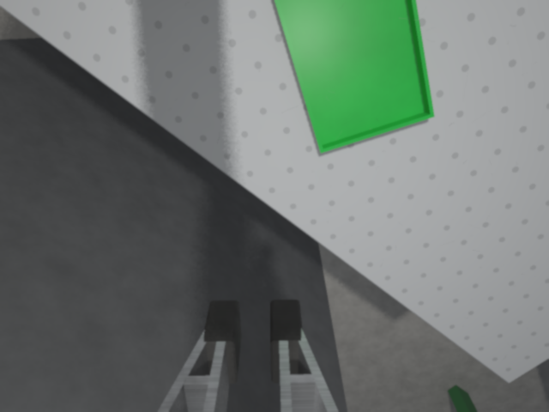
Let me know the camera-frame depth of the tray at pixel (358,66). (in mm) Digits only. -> 368
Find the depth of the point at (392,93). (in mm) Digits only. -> 379
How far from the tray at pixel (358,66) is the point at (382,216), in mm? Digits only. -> 174
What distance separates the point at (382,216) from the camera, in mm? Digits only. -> 443
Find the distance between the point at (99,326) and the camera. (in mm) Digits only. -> 556
